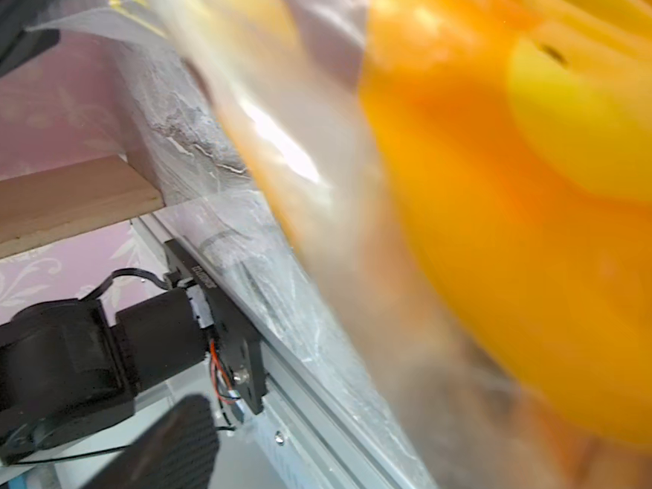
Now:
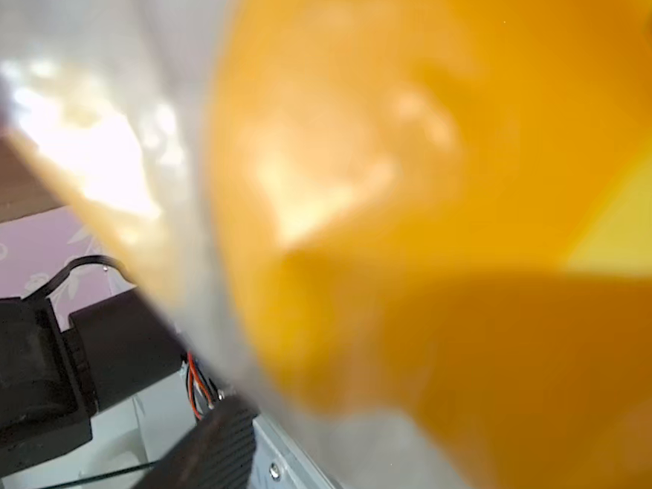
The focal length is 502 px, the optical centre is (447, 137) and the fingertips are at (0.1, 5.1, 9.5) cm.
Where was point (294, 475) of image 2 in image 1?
[293, 439]
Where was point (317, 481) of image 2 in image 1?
[310, 441]
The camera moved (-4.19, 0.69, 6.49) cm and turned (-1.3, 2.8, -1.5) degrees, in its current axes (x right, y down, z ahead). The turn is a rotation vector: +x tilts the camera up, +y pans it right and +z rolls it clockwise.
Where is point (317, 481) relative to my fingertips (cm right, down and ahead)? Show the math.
In image 1: (310, 441)
Lens distortion: small
Without the rotation = (310, 441) rotated by (1.3, -2.8, 1.5) degrees = (277, 426)
Parallax in y = 426 - 481 = -55 px
Pixels from centre = 426 - 137 = 289 px
Depth = (focal length * move down - pixels from centre * move ahead) / parallax = (502 * 0.69 - 289 * 6.49) / (-55) = (346.38 - 1875.61) / (-55) = -1529.23 / (-55) = 27.8 cm
Right of the camera ≈ -7.3 cm
Down from the camera ≈ 17.8 cm
Offset = (right, down, depth) - fingertips = (-7.3, 17.8, 27.8) - (0.1, 5.1, 9.5) = (-7.4, 12.7, 18.3) cm
Between the fingers? no
